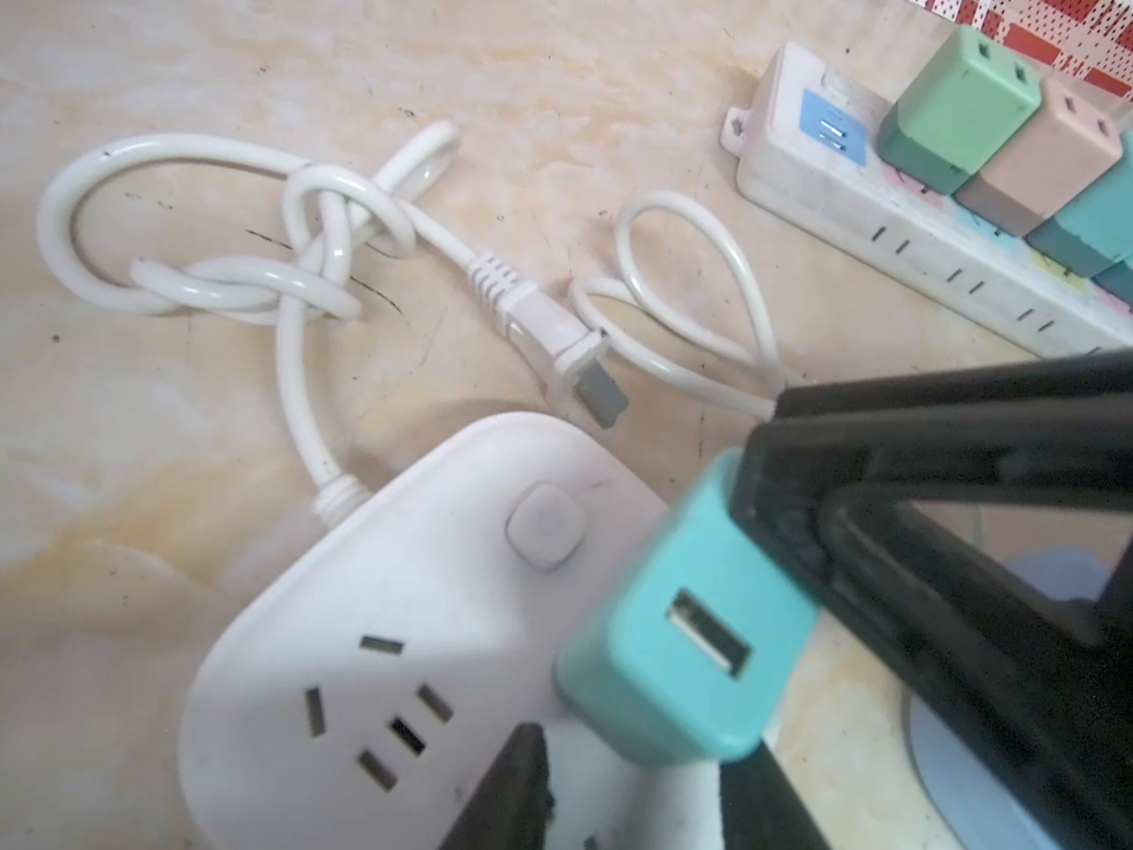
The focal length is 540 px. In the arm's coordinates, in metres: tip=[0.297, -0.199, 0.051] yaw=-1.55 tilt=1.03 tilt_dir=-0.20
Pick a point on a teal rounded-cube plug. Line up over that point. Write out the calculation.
Teal rounded-cube plug: pixel (684, 640)
Going straight down, the gripper lands at: (629, 754)
Gap right in the image ≈ -0.003 m
Gap up in the image ≈ 0.012 m
Image right, in the arm's axes = (cos(yaw), sin(yaw)) = (cos(-1.55), sin(-1.55)) = (0.021, -1.000)
Image up, in the arm's axes = (-sin(yaw), cos(yaw)) = (1.000, 0.021)
Move = gap right × image right + gap up × image up = -0.003 × (0.021, -1.000) + 0.012 × (1.000, 0.021) = (0.012, 0.003) m
Goal = tip + move = (0.297, -0.199) + (0.012, 0.003) = (0.309, -0.196) m
Length of the move = √(0.012² + 0.003²) = 0.012 m
Already lined up (within 0.02 m)? 0.012 < 0.02, so yes
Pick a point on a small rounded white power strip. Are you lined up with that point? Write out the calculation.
Small rounded white power strip: pixel (368, 607)
Going straight down, the gripper lands at: (629, 754)
Gap right in the image ≈ -0.049 m
Gap up in the image ≈ 0.023 m
Image right, in the arm's axes = (cos(yaw), sin(yaw)) = (cos(-1.55), sin(-1.55)) = (0.021, -1.000)
Image up, in the arm's axes = (-sin(yaw), cos(yaw)) = (1.000, 0.021)
Move = gap right × image right + gap up × image up = -0.049 × (0.021, -1.000) + 0.023 × (1.000, 0.021) = (0.022, 0.049) m
Goal = tip + move = (0.297, -0.199) + (0.022, 0.049) = (0.319, -0.150) m
Length of the move = √(0.022² + 0.049²) = 0.054 m
Lined up (within 0.02 m)? 0.054 ≥ 0.02, so no
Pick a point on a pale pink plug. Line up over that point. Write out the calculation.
Pale pink plug: pixel (1049, 168)
Going straight down, the gripper lands at: (629, 754)
Gap right in the image ≈ 0.176 m
Gap up in the image ≈ 0.204 m
Image right, in the arm's axes = (cos(yaw), sin(yaw)) = (cos(-1.55), sin(-1.55)) = (0.021, -1.000)
Image up, in the arm's axes = (-sin(yaw), cos(yaw)) = (1.000, 0.021)
Move = gap right × image right + gap up × image up = 0.176 × (0.021, -1.000) + 0.204 × (1.000, 0.021) = (0.208, -0.172) m
Goal = tip + move = (0.297, -0.199) + (0.208, -0.172) = (0.505, -0.371) m
Length of the move = √(0.208² + (-0.172)²) = 0.270 m
Already lined up (within 0.02 m)? 0.270 ≥ 0.02, so no
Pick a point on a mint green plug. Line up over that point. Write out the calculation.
Mint green plug: pixel (957, 108)
Going straight down, the gripper lands at: (629, 754)
Gap right in the image ≈ 0.127 m
Gap up in the image ≈ 0.214 m
Image right, in the arm's axes = (cos(yaw), sin(yaw)) = (cos(-1.55), sin(-1.55)) = (0.021, -1.000)
Image up, in the arm's axes = (-sin(yaw), cos(yaw)) = (1.000, 0.021)
Move = gap right × image right + gap up × image up = 0.127 × (0.021, -1.000) + 0.214 × (1.000, 0.021) = (0.217, -0.123) m
Goal = tip + move = (0.297, -0.199) + (0.217, -0.123) = (0.514, -0.322) m
Length of the move = √(0.217² + (-0.123)²) = 0.249 m
Already lined up (within 0.02 m)? 0.249 ≥ 0.02, so no
